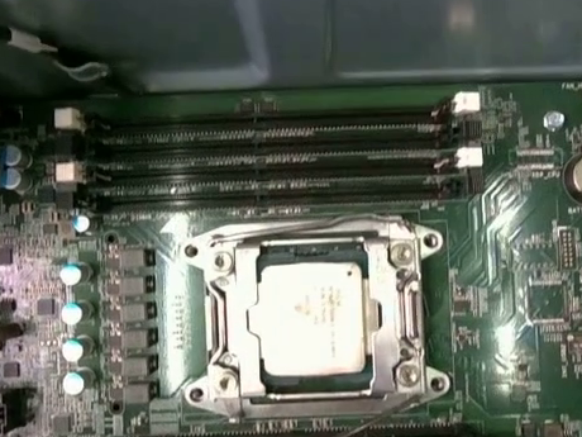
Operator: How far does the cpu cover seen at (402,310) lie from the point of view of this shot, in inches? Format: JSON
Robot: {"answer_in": 7.4}
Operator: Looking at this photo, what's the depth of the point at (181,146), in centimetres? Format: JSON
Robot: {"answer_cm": 20.1}
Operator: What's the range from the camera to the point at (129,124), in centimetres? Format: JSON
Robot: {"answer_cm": 20.3}
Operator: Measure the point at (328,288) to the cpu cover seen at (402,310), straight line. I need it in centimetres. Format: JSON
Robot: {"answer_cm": 3.0}
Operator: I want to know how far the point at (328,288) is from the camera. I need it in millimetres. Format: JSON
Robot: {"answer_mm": 187}
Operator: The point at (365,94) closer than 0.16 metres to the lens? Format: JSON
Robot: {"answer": false}
